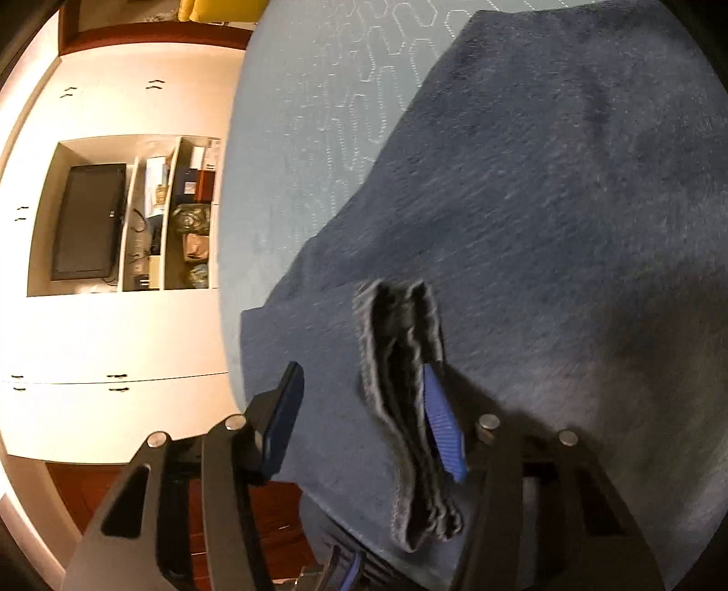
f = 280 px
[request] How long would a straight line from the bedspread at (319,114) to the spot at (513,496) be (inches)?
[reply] ~10.8 in
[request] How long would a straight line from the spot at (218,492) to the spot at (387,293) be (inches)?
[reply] ~3.9 in
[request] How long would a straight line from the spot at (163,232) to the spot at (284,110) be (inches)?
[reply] ~57.3 in
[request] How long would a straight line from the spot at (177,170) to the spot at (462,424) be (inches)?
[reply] ~74.8 in
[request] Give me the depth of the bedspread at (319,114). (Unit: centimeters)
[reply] ~20.7 cm
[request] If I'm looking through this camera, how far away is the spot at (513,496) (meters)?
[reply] ~0.046 m
